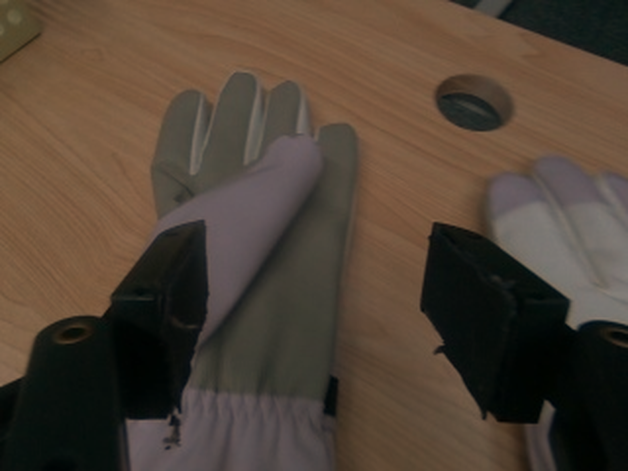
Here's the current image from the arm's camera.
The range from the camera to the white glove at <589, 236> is 20.1 cm.
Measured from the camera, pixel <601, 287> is 18.8 cm away.
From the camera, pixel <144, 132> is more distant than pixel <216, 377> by 8.8 cm.
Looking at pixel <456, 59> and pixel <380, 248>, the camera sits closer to pixel <380, 248>.
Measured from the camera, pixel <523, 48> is 31.2 cm away.
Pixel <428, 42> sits 31.1 cm from the camera.
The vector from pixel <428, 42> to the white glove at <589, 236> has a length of 18.1 cm.
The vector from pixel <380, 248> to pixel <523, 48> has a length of 19.4 cm.
